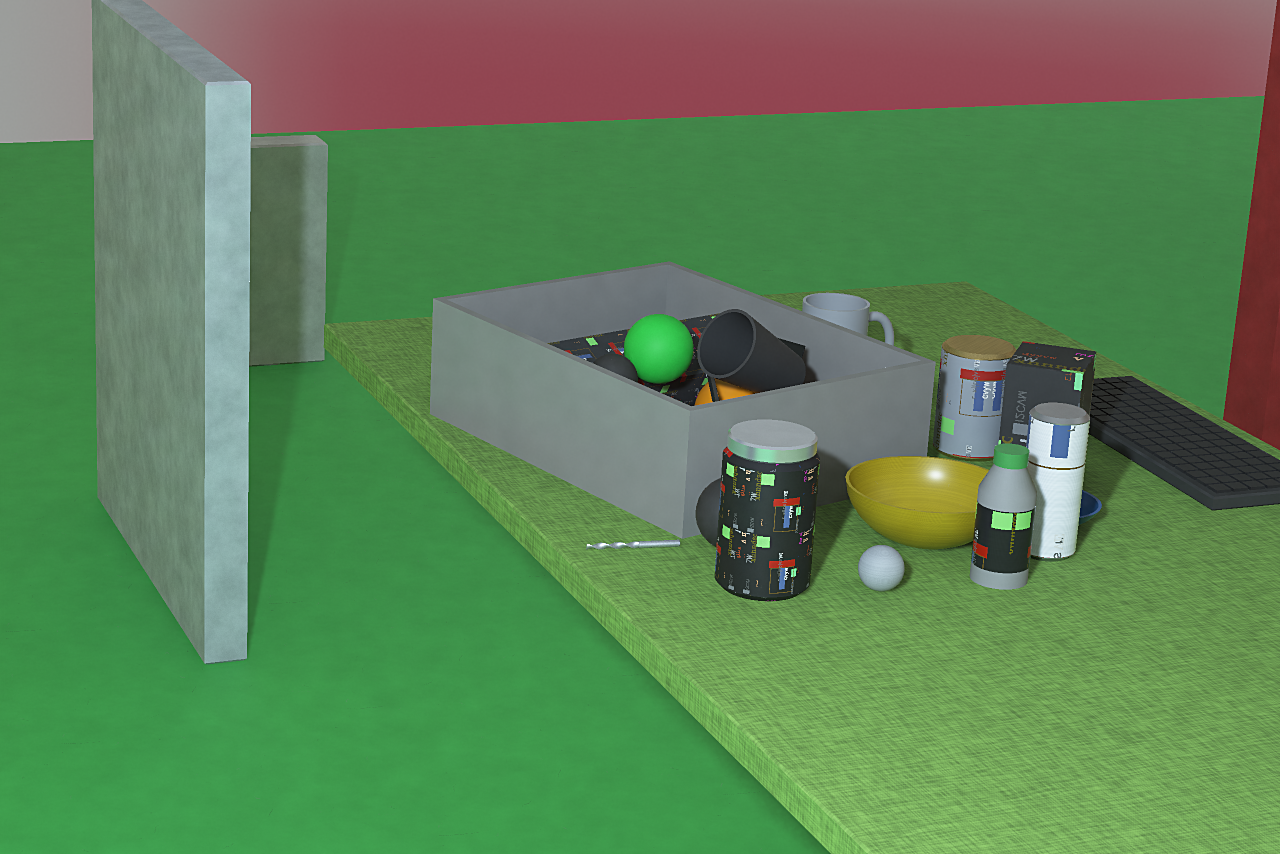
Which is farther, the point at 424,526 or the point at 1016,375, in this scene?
the point at 424,526

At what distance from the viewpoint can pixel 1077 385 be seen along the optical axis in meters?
2.519

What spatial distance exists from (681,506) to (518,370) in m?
0.257

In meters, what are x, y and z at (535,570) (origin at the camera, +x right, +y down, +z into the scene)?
(-0.163, 0.223, 4.187)

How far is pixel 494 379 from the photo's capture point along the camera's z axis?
259.0 centimetres

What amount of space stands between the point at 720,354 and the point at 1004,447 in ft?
1.120

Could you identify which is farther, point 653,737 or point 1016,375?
point 653,737

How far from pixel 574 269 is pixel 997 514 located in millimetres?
3623

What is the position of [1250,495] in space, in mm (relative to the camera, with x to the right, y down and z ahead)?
(579, 65, 2551)

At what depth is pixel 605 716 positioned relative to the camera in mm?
3691

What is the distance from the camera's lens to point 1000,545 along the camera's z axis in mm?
2310

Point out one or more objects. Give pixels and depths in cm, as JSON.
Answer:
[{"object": "keyboard", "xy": [1182, 446], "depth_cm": 266.5}, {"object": "cup", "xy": [747, 354], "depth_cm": 256.2}]

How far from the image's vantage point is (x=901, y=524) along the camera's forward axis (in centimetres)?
236.4

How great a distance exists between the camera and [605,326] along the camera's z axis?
2790 mm

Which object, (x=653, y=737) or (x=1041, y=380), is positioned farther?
(x=653, y=737)

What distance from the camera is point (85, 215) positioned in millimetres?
6088

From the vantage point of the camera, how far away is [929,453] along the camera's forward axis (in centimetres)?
265.6

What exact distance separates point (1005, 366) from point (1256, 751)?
2.170 feet
